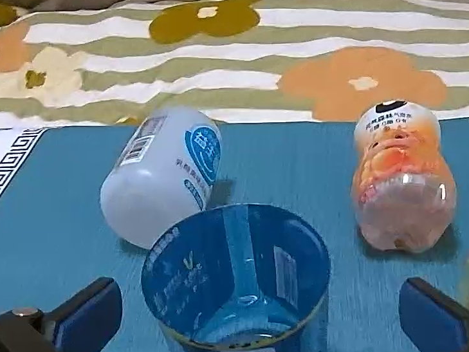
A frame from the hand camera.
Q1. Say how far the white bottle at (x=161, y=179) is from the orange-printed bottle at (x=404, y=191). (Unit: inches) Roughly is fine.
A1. Taking depth into account, the white bottle at (x=161, y=179) and the orange-printed bottle at (x=404, y=191) are 5 in apart.

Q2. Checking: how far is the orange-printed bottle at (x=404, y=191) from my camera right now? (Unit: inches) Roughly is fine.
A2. In camera coordinates, the orange-printed bottle at (x=404, y=191) has a depth of 9 in.

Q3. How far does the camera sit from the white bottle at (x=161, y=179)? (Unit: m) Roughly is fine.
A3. Looking through the camera, the white bottle at (x=161, y=179) is about 0.25 m away.

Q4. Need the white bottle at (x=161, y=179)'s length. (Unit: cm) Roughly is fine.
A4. The true length of the white bottle at (x=161, y=179), not its pixel size, is 9 cm.

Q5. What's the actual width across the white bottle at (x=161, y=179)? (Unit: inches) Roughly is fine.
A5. For the white bottle at (x=161, y=179), the width is 2 in.

